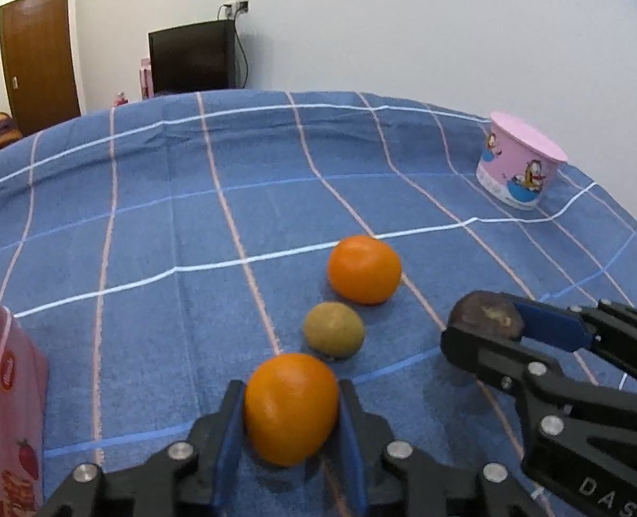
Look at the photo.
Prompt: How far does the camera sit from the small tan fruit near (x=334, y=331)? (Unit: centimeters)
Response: 13.5 centimetres

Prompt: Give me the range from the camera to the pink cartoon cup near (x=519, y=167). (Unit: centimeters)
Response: 29.1 centimetres

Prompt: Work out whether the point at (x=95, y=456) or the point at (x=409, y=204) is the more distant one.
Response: the point at (x=409, y=204)

